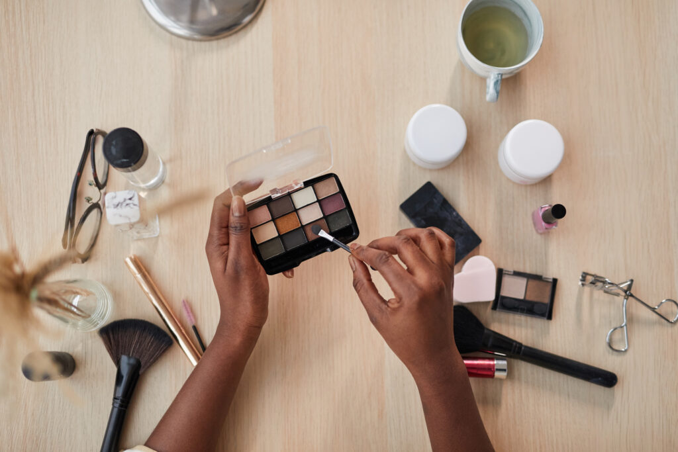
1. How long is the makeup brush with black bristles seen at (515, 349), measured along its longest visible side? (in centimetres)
16.5 centimetres
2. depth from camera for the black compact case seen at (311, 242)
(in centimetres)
57.9 centimetres
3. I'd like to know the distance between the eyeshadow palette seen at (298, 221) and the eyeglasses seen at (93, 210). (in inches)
8.1 inches
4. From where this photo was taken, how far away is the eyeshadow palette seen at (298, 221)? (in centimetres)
58.2 centimetres
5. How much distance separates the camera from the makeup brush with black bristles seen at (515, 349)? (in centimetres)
58.1 centimetres
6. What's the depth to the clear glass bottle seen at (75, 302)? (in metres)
0.579 metres
